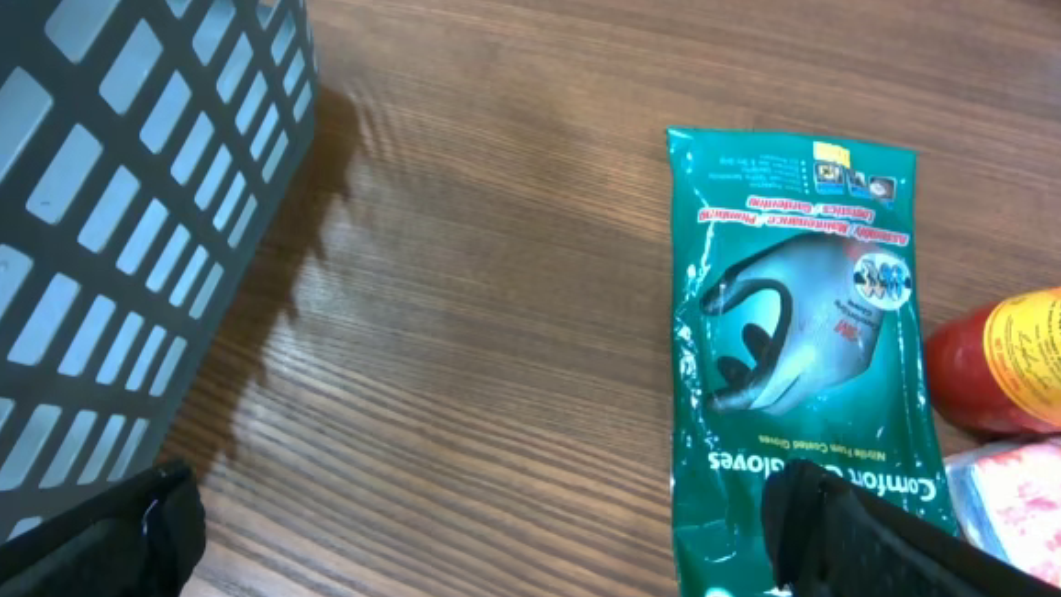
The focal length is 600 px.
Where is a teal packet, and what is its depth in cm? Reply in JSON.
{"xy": [797, 342], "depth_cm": 29.8}
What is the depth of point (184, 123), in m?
0.202
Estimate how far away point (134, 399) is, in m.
0.234
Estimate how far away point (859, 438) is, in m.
0.284
